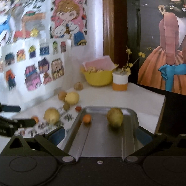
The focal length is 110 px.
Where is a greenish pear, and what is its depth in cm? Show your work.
Position in the image: (115, 119)
Edge pixels: (115, 107), (115, 128)
Span in the image = 128 − 107 = 21 px
Physical span ≈ 6.3 cm
Distance from the camera = focal length × physical span ÷ span in the image = 110 × 6.3 ÷ 21 = 33.0 cm
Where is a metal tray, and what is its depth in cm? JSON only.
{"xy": [103, 140], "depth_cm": 28.9}
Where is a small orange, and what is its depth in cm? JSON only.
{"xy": [86, 118], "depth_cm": 35.0}
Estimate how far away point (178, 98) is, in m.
0.743
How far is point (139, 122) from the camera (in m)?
0.350
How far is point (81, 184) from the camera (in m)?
0.037
